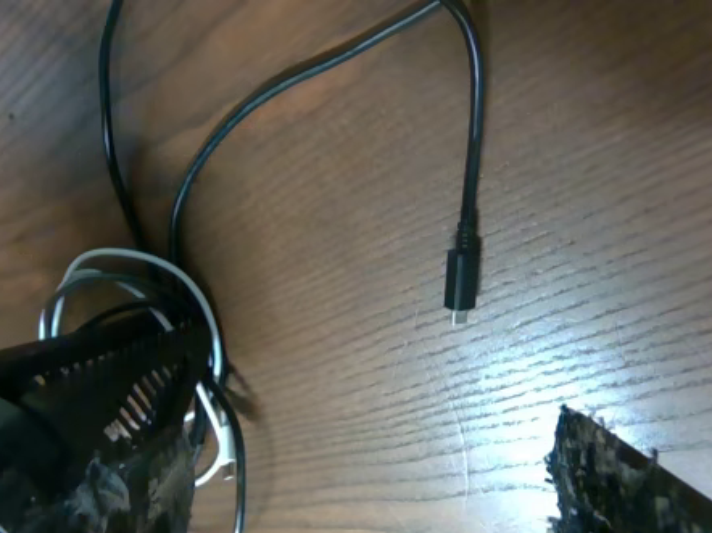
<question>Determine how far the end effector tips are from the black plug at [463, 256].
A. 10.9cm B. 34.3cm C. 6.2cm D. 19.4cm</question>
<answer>A</answer>
